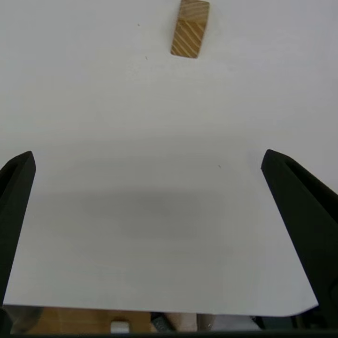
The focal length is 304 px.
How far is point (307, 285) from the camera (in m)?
0.309
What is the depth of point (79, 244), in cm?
33.0
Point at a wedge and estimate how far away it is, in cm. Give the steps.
Position in the image: (190, 29)
Endpoints: (175, 25), (204, 31)
Size in pixels = √((204 − 175)² + (31 − 25)²) = 30 px
Real size ≈ 2.5 cm
Depth = focal length × real size / size in pixels = 304 × 2.5 / 30 = 25.3 cm
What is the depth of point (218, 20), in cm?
26.5
